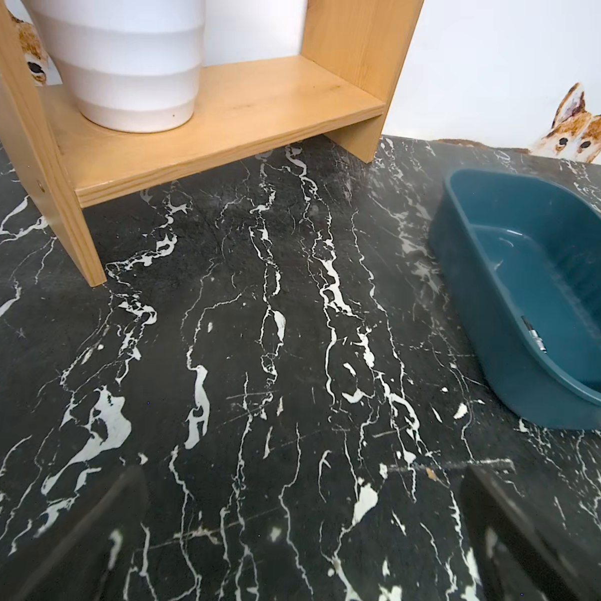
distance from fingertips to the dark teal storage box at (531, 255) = 15.4 in
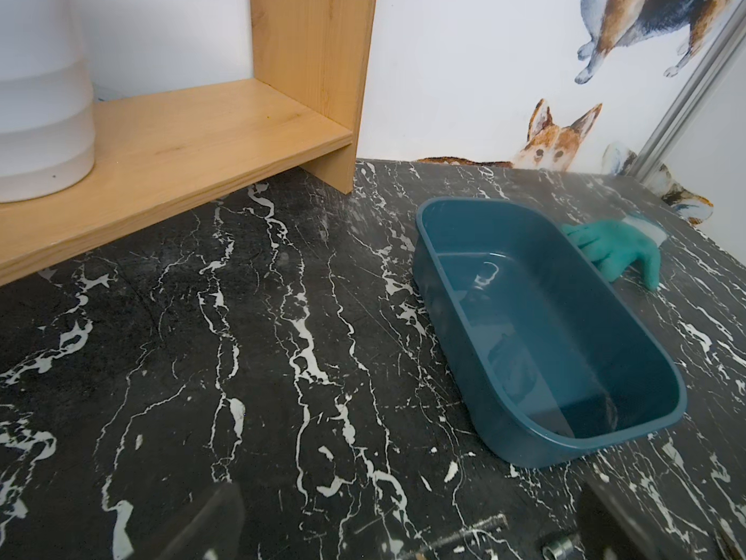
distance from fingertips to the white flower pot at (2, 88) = 10.2 in
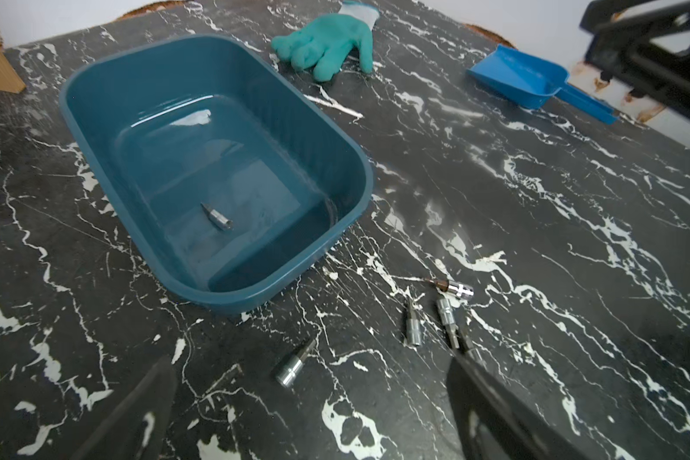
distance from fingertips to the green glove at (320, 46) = 15.5 in
